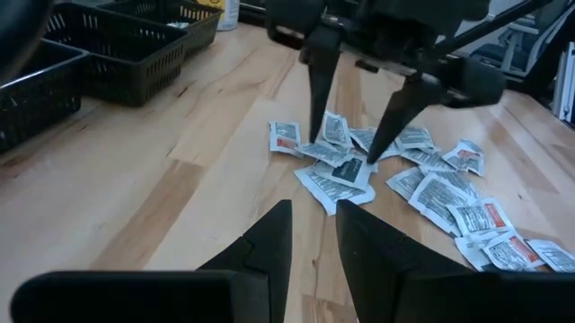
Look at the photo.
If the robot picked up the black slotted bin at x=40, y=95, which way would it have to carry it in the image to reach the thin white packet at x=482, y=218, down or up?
down

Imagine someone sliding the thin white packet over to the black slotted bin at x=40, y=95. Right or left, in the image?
left

